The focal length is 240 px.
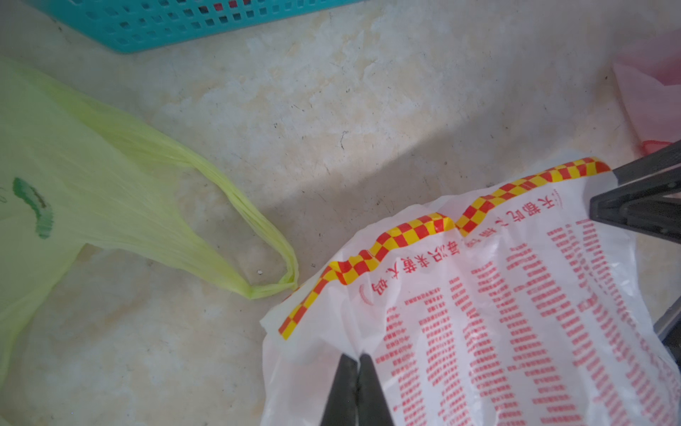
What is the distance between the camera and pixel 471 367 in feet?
0.410

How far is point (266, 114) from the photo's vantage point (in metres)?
0.202

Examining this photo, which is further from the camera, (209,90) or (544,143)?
(544,143)

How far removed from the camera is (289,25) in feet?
0.684

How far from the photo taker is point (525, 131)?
0.814 ft

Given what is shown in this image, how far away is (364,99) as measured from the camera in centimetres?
21.8

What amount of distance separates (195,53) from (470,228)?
0.794 feet

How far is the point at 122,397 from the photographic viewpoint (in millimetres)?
174

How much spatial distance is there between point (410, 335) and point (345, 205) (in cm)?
12.1

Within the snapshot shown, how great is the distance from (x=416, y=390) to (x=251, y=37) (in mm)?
263

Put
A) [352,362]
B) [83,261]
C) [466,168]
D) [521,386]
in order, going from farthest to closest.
[466,168]
[83,261]
[521,386]
[352,362]

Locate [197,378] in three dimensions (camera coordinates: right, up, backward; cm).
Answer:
(-11.6, -11.1, -18.4)

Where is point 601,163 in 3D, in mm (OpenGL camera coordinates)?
(156, 35, -146)

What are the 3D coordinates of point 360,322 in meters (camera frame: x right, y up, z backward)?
(0.006, -0.041, -0.106)

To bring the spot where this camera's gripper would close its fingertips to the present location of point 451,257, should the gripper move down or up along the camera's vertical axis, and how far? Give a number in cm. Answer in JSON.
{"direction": "up", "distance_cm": 3.3}

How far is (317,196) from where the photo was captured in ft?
0.677

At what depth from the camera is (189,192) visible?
18.8 cm

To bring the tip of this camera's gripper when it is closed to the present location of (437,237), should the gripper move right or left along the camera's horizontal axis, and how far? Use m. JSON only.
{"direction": "right", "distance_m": 0.049}

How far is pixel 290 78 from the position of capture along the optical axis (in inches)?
8.13

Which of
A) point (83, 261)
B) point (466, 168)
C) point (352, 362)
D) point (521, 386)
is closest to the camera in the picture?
point (352, 362)

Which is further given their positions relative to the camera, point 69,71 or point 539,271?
point 69,71

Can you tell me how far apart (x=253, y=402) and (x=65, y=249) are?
171 millimetres

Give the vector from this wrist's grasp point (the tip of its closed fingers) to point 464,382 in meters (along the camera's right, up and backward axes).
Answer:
(0.059, -0.026, -0.027)

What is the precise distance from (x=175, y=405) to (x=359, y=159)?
0.765 feet

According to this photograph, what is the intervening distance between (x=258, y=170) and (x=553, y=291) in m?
0.211

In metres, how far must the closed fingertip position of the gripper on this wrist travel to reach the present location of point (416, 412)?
0.043

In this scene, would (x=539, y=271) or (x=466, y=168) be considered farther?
(x=466, y=168)
